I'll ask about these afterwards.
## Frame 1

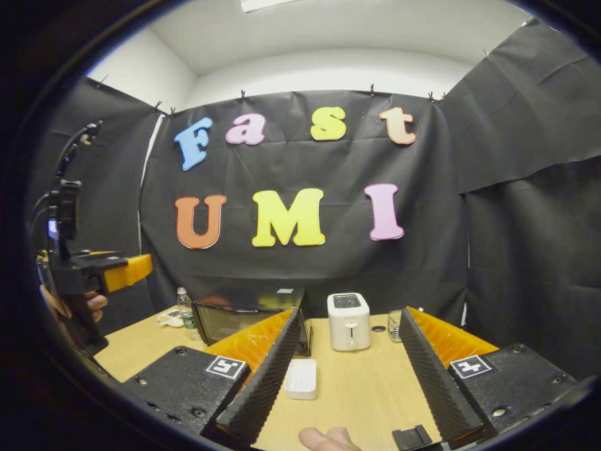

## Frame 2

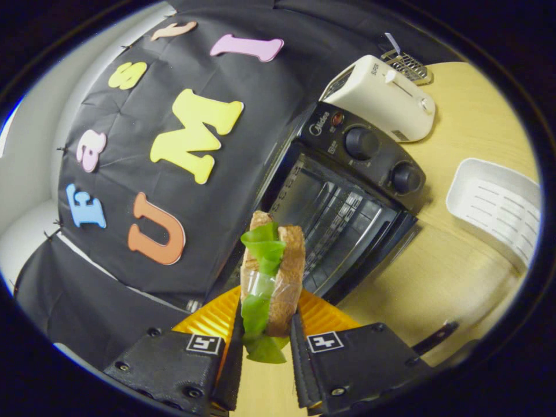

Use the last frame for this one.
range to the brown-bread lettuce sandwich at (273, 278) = 9.8 cm.
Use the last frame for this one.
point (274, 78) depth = 51.6 cm.
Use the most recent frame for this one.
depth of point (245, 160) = 61.4 cm.
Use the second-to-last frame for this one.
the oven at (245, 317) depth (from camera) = 56.9 cm.
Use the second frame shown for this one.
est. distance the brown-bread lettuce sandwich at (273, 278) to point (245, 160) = 57.4 cm.
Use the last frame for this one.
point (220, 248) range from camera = 69.1 cm.
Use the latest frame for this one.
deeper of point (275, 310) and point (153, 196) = Point (153, 196).
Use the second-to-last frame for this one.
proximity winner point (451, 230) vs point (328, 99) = Point (451, 230).
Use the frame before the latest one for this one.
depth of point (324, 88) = 113.0 cm.
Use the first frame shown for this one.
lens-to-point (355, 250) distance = 100.0 cm.
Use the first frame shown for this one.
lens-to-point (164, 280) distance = 104.3 cm.
